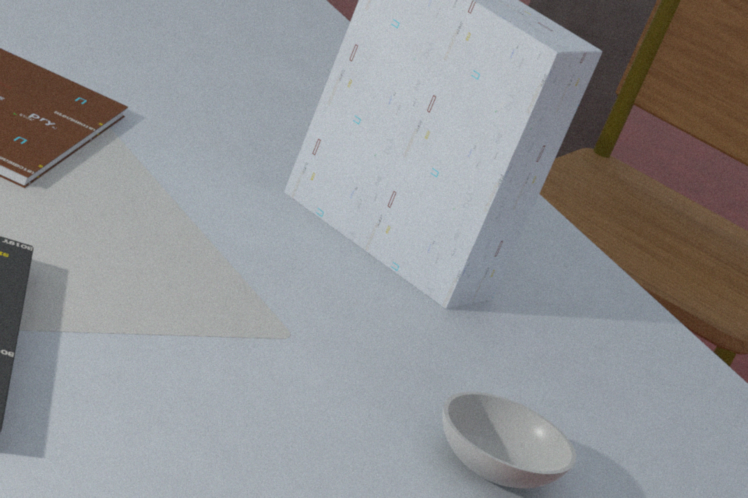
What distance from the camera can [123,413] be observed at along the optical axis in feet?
3.906

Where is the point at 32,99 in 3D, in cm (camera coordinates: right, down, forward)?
(-25.5, -11.1, 153.1)

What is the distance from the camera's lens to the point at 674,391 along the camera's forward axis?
4.963 ft

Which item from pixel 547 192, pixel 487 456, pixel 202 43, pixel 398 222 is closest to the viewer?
pixel 487 456

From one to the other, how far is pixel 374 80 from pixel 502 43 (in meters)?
0.117

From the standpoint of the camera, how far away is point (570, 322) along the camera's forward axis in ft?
5.109

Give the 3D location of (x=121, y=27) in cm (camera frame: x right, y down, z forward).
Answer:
(-21.8, -19.2, 177.3)

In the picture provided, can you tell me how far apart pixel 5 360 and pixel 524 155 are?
452 millimetres

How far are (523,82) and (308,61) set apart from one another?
477mm

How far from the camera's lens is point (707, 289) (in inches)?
110.63

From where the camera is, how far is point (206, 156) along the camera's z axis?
1584 mm

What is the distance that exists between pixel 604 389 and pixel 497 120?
208 mm

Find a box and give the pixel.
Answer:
(441, 136)

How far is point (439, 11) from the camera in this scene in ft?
4.825

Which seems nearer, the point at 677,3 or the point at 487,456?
the point at 487,456

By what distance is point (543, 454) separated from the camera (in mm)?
1316

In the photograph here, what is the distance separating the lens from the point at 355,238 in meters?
1.537

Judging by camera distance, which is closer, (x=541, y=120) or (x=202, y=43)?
(x=541, y=120)
